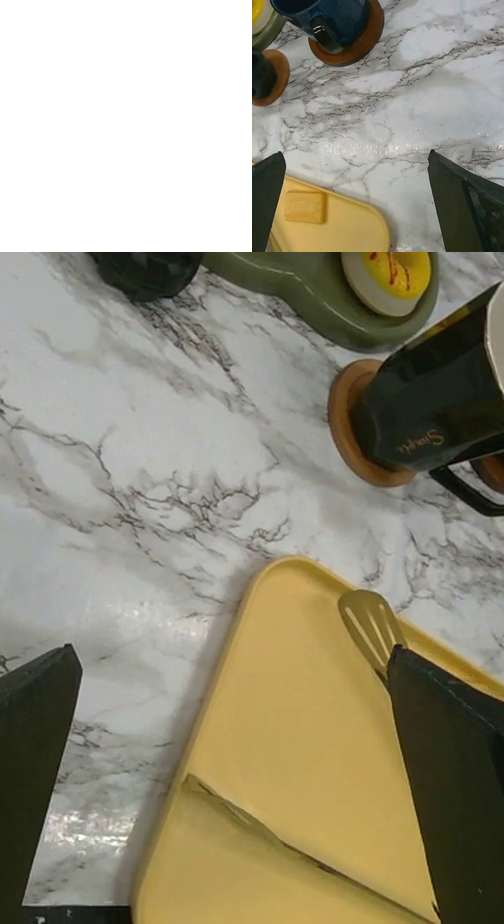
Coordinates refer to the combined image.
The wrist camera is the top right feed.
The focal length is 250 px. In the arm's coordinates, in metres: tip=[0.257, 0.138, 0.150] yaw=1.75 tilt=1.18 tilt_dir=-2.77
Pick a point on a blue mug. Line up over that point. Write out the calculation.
Blue mug: at (323, 0)
Spot straight below the gripper: (414, 175)
Offset right in the image ≈ -0.054 m
Offset up in the image ≈ 0.163 m
Image right, in the arm's axes = (cos(yaw), sin(yaw)) = (cos(1.75), sin(1.75)) = (-0.178, 0.984)
Image up, in the arm's axes = (-sin(yaw), cos(yaw)) = (-0.984, -0.178)
Move = offset right × image right + offset up × image up = -0.054 × (-0.178, 0.984) + 0.163 × (-0.984, -0.178) = (-0.151, -0.082) m
Goal = tip + move = (0.257, 0.138) + (-0.151, -0.082) = (0.106, 0.056) m
Length of the move = √((-0.151)² + (-0.082)²) = 0.172 m
Already lined up (within 0.02 m)? 0.172 ≥ 0.02, so no
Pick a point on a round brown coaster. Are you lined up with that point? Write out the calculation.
Round brown coaster: at (364, 32)
Spot straight below the gripper: (414, 175)
Offset right in the image ≈ -0.047 m
Offset up in the image ≈ 0.175 m
Image right, in the arm's axes = (cos(yaw), sin(yaw)) = (cos(1.75), sin(1.75)) = (-0.178, 0.984)
Image up, in the arm's axes = (-sin(yaw), cos(yaw)) = (-0.984, -0.178)
Move = offset right × image right + offset up × image up = -0.047 × (-0.178, 0.984) + 0.175 × (-0.984, -0.178) = (-0.164, -0.077) m
Goal = tip + move = (0.257, 0.138) + (-0.164, -0.077) = (0.093, 0.061) m
Length of the move = √((-0.164)² + (-0.077)²) = 0.181 m
Lined up (within 0.02 m)? 0.181 ≥ 0.02, so no
